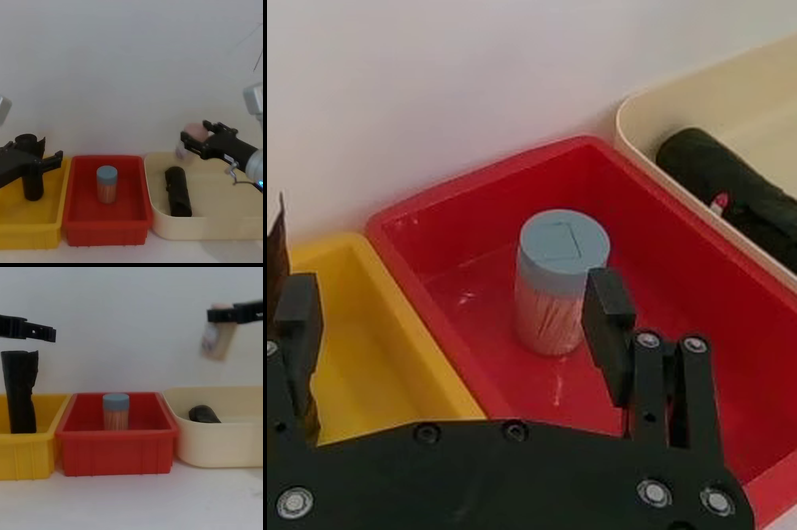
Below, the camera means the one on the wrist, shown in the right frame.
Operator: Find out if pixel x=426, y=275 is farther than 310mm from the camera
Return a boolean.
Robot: true
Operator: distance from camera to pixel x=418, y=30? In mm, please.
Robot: 330mm
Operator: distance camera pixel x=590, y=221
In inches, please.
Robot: 14.4in
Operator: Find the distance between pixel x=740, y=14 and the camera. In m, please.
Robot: 0.488m
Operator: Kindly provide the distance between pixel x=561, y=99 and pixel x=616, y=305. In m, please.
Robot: 0.298m
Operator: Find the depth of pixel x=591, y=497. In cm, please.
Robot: 10.5cm
